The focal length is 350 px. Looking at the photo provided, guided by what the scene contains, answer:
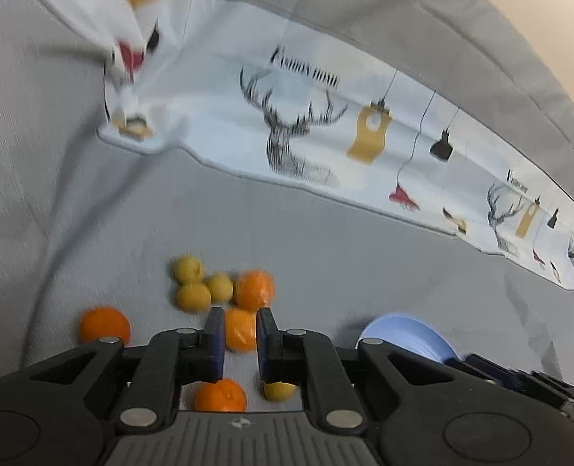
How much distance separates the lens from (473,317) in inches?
19.70

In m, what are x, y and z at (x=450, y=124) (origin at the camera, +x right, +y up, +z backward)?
(0.334, 0.216, -0.628)

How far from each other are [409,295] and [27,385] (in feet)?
1.526

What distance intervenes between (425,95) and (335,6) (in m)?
0.243

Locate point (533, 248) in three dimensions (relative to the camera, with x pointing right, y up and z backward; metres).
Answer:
(0.770, -0.048, -0.890)

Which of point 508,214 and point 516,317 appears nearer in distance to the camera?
point 516,317

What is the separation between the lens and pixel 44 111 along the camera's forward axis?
17.7 cm

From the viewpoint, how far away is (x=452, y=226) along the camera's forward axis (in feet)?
2.139

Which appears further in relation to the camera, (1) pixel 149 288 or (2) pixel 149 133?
(2) pixel 149 133

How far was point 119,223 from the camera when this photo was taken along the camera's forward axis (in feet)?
1.006

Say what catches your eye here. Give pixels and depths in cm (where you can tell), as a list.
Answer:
- white printed cloth band (324, 128)
- orange (239, 335): 27.4 cm
- blue plate (408, 335): 38.8 cm
- yellow fruit (278, 390): 26.5 cm

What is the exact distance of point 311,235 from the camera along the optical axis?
0.441 metres

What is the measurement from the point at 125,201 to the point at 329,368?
0.303 meters

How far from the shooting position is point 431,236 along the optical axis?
590 mm

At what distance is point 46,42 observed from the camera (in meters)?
0.183

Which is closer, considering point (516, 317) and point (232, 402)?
point (232, 402)

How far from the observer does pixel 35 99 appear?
0.168m

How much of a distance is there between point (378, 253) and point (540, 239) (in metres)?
0.796
